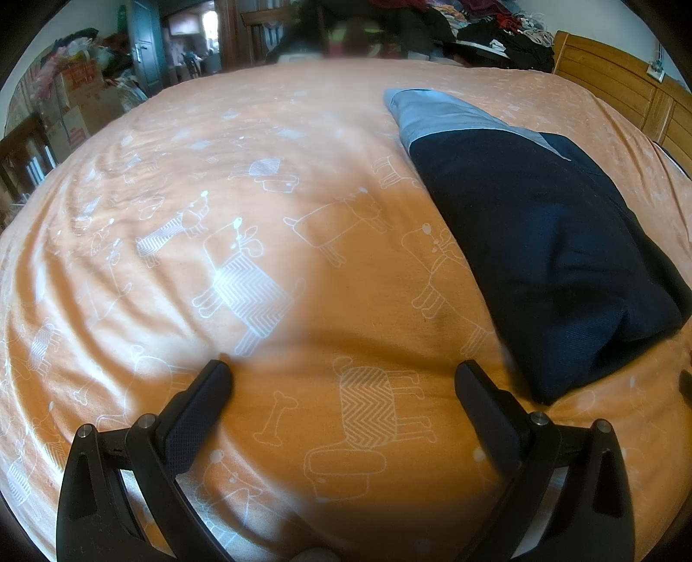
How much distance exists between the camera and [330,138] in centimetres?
23.2

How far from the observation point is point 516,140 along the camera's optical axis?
17.8 cm

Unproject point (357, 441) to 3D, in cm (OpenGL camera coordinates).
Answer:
(0.6, -5.9, -9.5)

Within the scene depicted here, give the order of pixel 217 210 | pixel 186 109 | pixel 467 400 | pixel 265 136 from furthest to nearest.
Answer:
1. pixel 186 109
2. pixel 265 136
3. pixel 217 210
4. pixel 467 400

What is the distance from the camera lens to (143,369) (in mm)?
108

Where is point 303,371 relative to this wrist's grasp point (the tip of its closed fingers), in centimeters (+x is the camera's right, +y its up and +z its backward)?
(-1.7, 0.1, 1.8)

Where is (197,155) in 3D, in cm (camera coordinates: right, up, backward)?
(-15.6, 14.9, -22.8)

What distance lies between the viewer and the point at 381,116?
0.28 m

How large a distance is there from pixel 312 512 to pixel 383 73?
2.464 ft

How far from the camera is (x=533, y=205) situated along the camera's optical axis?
0.13 meters

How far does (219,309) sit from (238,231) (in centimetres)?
5.6

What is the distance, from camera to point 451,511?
0.07 meters

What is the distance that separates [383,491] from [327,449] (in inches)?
1.14

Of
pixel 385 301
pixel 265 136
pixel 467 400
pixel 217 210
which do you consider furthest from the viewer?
pixel 265 136

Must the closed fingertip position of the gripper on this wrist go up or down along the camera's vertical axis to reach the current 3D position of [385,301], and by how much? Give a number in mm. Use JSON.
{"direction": "up", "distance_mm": 31}

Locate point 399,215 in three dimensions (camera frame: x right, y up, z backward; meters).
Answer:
(0.037, 0.051, -0.166)

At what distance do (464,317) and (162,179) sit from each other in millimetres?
291

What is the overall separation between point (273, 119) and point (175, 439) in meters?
0.34

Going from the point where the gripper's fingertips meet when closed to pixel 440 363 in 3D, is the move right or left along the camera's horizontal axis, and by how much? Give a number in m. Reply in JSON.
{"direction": "right", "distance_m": 0.045}

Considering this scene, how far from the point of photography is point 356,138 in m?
0.23

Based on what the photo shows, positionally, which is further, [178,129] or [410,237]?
[178,129]

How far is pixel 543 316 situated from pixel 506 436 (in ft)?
0.22

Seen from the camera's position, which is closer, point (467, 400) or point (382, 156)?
point (467, 400)

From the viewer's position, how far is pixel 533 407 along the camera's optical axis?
0.318 ft

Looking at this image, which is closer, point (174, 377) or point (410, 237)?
point (174, 377)

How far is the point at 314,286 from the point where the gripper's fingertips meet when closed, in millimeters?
42

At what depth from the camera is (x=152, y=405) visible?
3.85 inches
